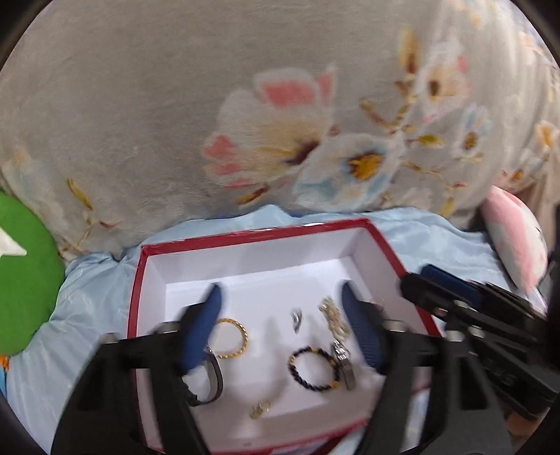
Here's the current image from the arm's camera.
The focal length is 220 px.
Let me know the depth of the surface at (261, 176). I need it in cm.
31.3
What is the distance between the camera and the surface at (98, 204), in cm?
24.9
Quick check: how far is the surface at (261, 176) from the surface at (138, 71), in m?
0.227
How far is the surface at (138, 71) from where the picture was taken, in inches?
5.8
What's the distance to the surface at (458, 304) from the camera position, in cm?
8.9
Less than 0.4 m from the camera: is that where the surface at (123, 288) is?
Yep.
